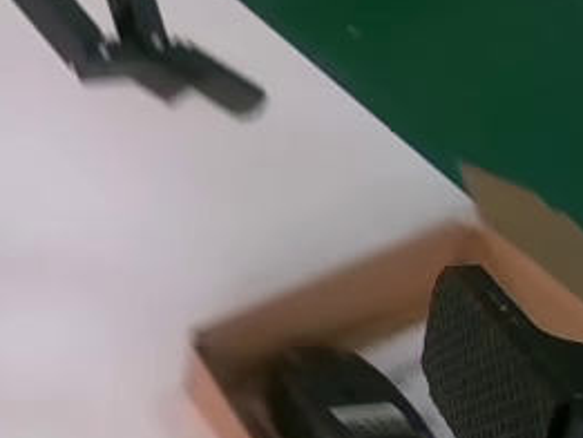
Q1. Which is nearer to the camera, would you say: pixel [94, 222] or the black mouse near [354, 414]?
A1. the black mouse near [354, 414]

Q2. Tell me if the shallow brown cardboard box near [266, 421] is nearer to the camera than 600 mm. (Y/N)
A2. Y

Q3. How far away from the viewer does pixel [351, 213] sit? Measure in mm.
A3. 641 mm

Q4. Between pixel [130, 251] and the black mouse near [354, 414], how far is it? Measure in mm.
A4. 180 mm

